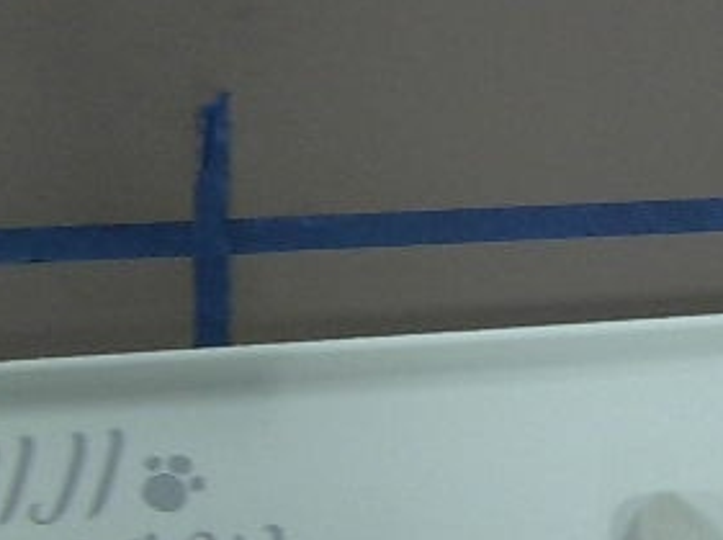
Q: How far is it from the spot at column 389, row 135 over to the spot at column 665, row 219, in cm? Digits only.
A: 8.2
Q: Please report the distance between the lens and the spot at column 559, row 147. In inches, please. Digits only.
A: 13.3
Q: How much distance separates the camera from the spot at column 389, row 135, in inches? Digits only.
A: 13.5
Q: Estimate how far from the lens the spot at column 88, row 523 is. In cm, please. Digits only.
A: 32.9
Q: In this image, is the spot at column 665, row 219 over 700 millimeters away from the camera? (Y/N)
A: N
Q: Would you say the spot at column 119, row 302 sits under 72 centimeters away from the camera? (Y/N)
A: Y
